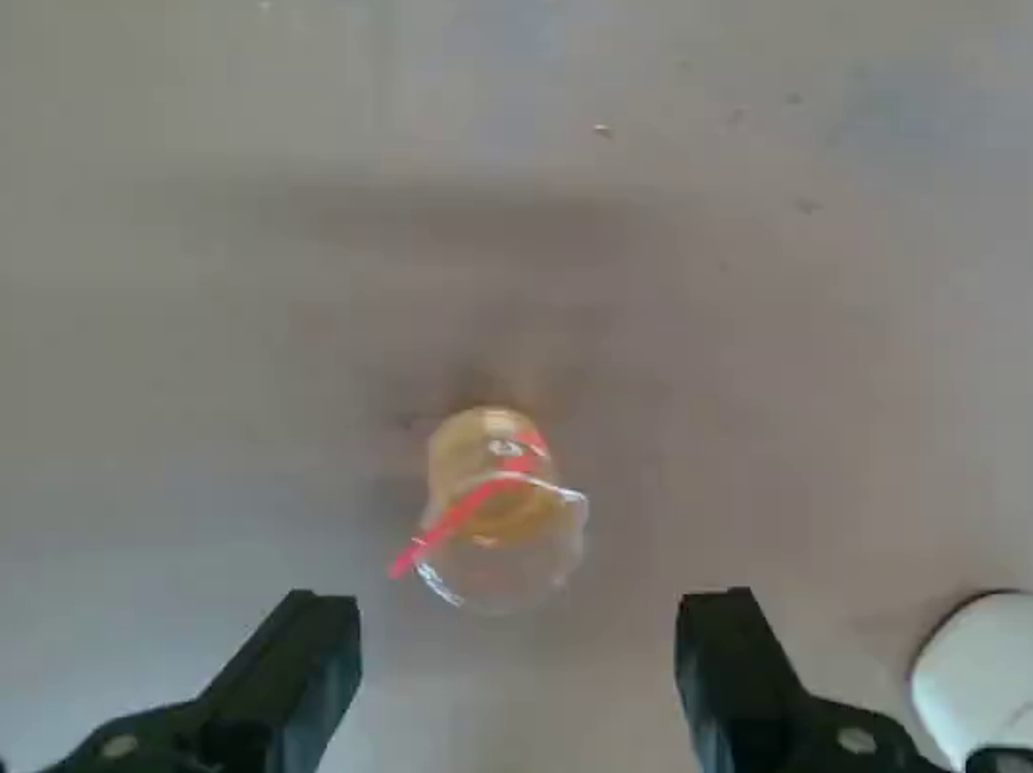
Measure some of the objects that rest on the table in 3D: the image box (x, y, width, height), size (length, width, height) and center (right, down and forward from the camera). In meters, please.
- clear plastic cup: [392, 408, 197, 207]; [0.080, 0.079, 0.092]; [-0.010, 0.058, 0.400] m

